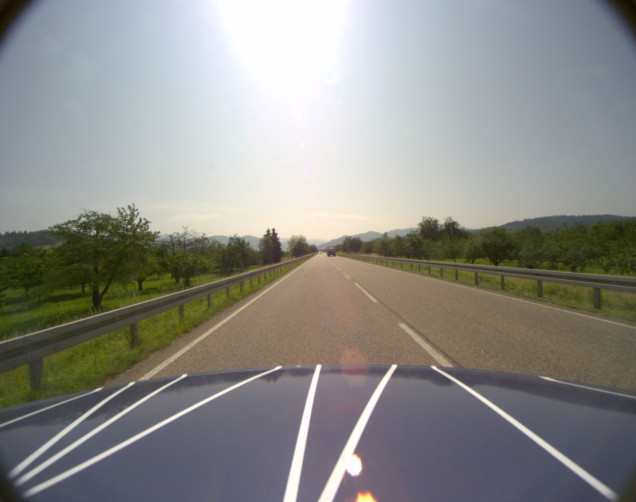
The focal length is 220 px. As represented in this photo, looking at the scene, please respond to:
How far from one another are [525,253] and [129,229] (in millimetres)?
42341

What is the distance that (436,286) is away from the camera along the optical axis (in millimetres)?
9625

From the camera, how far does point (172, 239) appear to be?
126 feet

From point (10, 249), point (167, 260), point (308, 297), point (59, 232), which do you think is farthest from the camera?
point (10, 249)

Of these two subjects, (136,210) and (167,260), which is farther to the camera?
(167,260)

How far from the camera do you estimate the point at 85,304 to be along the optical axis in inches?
1009

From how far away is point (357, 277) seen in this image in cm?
1359

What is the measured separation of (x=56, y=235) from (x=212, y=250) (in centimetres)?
4134

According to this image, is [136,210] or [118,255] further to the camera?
[136,210]

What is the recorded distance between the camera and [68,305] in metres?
25.6

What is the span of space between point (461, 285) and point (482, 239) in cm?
2675

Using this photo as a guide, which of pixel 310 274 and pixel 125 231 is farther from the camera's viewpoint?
pixel 125 231

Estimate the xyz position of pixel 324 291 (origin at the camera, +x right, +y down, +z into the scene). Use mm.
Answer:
(208, 1591, 9475)

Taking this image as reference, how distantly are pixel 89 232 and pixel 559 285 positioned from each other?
107 ft

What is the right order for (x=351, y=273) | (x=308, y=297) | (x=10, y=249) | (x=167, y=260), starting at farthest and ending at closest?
1. (x=10, y=249)
2. (x=167, y=260)
3. (x=351, y=273)
4. (x=308, y=297)

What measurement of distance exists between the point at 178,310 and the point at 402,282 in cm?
922

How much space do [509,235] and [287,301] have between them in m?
34.5

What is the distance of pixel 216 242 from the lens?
6022cm

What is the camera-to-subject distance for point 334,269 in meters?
19.8

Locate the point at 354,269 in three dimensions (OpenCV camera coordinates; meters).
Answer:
(3.11, 1.37, 19.61)

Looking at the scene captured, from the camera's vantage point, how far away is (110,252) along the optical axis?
2047cm

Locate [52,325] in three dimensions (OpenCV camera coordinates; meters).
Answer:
(-21.22, 5.68, 17.75)

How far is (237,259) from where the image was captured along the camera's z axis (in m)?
49.0
